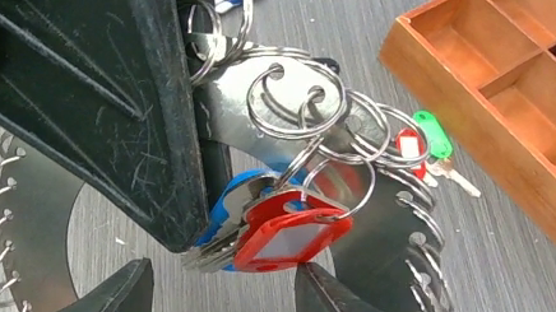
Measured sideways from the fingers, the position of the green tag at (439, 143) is 17.7 centimetres right.
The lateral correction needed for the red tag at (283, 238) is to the right.
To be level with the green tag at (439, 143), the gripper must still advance 23.0 centimetres.
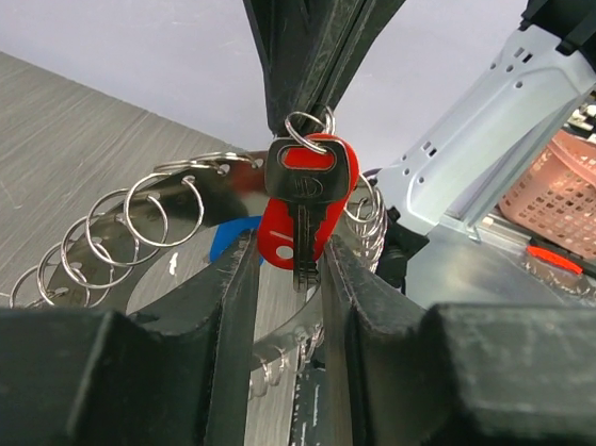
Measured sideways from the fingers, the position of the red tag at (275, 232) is 0.4 centimetres left.
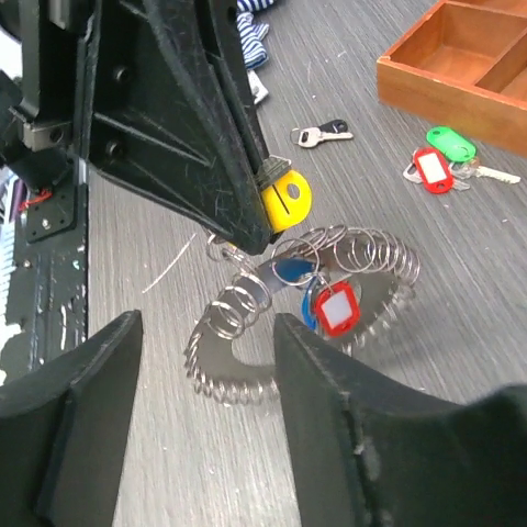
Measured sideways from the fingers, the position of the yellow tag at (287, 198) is 2.8 centimetres right.
